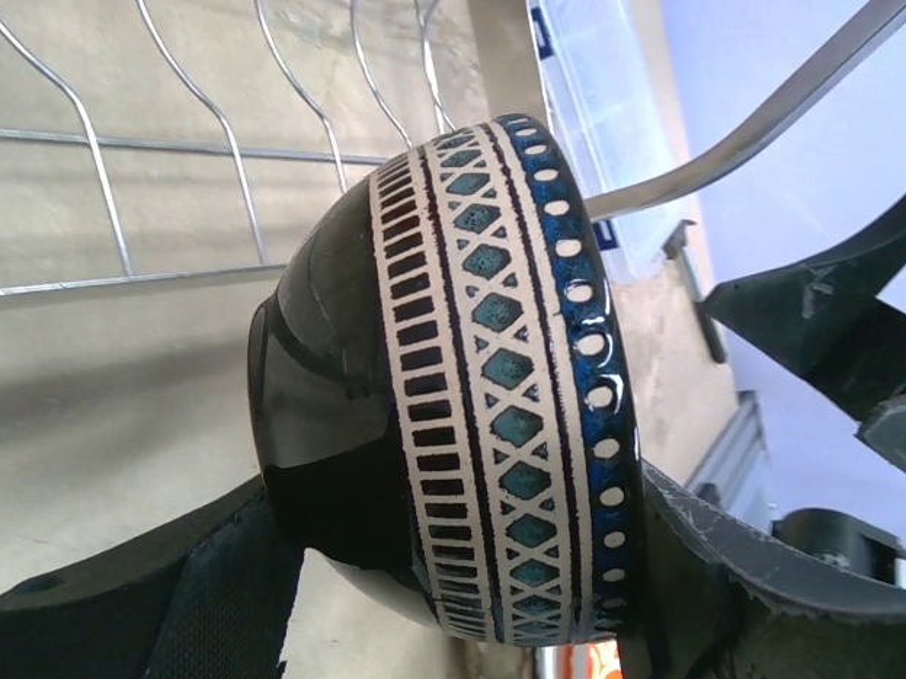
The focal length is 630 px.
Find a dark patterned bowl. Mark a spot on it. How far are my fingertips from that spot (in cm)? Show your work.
Where the fingertips would meet: at (466, 461), depth ≈ 14.8 cm
Dark patterned bowl: at (445, 418), depth ≈ 8.7 cm
Ahead = object depth - fingertip depth = 8.7 - 14.8 = -6.1 cm
Right of the fingertips ≈ 0.0 cm
Down from the fingertips ≈ -1.6 cm
Straight-line distance = √(ahead² + right² + down²) = √((-6.1)² + 0.0² + (-1.6)²) = 6.3 cm
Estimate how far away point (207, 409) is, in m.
0.213
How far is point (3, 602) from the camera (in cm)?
6.5
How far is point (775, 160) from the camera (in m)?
0.642
